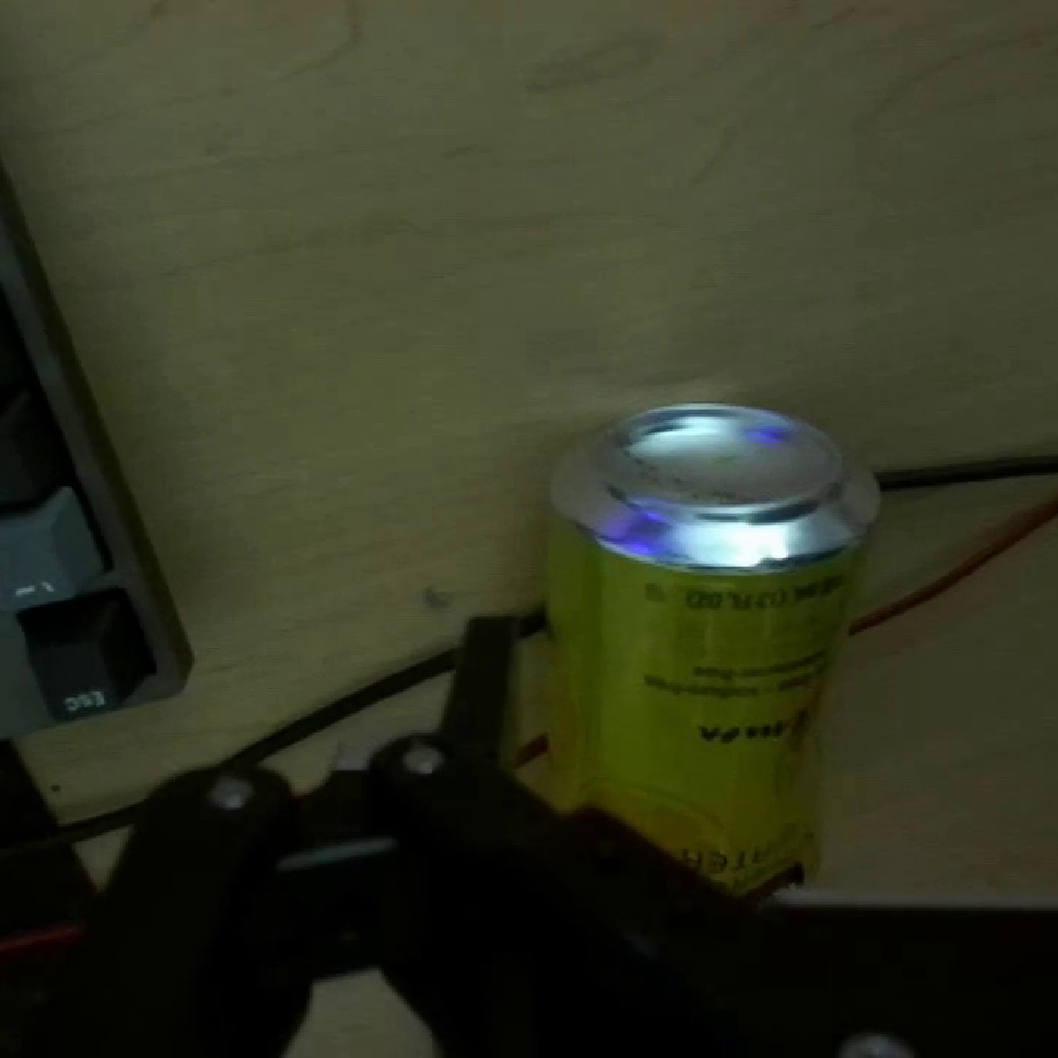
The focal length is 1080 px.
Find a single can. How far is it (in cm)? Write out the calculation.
Location: (694, 670)
Endpoints: (547, 613), (832, 666)
Span in pixels = √((832 - 547)² + (666 - 613)²) = 290 px
Real span ≈ 5.9 cm
Depth = focal length · real span / span in pixels = 1080 · 5.9 / 290 = 22.0 cm
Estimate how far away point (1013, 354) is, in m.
0.261
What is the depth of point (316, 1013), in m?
0.307
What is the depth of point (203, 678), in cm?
25.1
